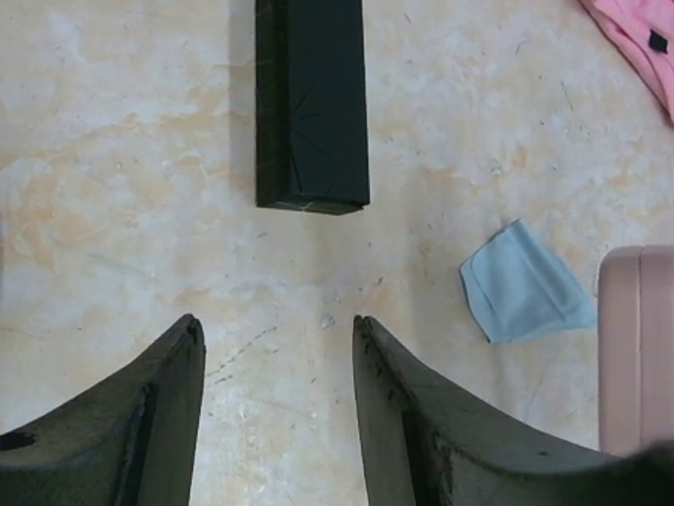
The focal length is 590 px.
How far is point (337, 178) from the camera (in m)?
0.299
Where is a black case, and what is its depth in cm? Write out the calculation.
Position in the image: (309, 32)
Edges: (256, 57), (363, 57)
Span in pixels = 363 - 256 = 107 px
Physical span ≈ 5.7 cm
Distance = focal length * physical span / span in pixels = 590 * 5.7 / 107 = 31.4 cm
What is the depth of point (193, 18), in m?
0.315
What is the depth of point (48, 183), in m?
0.275
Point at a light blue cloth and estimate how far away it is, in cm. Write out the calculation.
Position in the image: (523, 292)
Edges: (488, 243), (547, 333)
Span in pixels = sqrt((547 - 488)^2 + (333 - 243)^2) = 108 px
Physical span ≈ 7.1 cm
Distance = focal length * physical span / span in pixels = 590 * 7.1 / 108 = 38.8 cm
